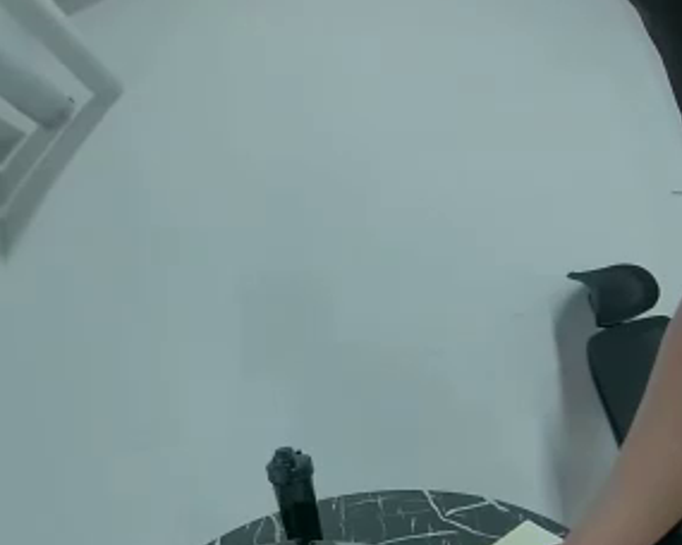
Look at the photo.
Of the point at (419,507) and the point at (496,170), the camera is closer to the point at (419,507).
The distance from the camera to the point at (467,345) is 1009 mm.
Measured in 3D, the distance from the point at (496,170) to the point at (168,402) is 1207 mm.
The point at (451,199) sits 1078 mm from the camera.
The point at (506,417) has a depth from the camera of 978 mm.
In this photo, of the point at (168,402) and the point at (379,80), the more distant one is the point at (379,80).
